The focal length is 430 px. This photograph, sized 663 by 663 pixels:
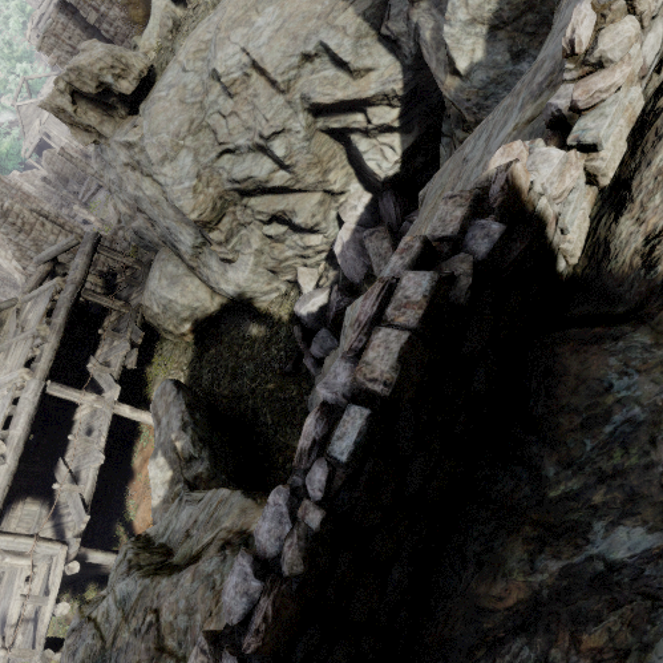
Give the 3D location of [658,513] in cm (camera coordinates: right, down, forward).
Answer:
(108, 61, 146)

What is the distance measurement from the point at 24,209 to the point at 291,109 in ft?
58.3

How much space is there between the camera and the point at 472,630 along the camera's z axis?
1.58m

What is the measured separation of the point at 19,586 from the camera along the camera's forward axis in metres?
11.5

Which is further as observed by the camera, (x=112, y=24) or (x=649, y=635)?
(x=112, y=24)

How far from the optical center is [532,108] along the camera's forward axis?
121 inches

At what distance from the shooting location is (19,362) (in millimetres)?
12970

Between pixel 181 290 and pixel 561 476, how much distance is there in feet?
48.2

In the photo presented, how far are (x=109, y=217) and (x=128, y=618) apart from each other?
31155mm

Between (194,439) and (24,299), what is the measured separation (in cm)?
1143

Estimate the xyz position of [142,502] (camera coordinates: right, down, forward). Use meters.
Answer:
(-6.53, 5.92, 13.90)

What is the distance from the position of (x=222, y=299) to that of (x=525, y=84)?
498 inches

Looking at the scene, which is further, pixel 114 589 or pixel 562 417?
pixel 114 589

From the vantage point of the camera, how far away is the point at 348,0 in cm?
841

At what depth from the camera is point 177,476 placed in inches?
333

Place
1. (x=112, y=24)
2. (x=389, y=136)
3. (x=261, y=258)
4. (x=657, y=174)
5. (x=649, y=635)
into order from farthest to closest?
(x=112, y=24) > (x=261, y=258) > (x=389, y=136) > (x=657, y=174) > (x=649, y=635)

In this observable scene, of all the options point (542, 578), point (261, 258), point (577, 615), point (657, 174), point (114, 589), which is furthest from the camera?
point (261, 258)

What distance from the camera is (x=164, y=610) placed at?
2.55 meters

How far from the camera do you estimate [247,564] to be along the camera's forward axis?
126cm

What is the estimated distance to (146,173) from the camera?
12.6 meters

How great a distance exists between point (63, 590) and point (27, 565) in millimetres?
4713

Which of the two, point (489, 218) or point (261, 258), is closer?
point (489, 218)

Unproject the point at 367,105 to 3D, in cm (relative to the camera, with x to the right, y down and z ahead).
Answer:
(67, -447, 881)
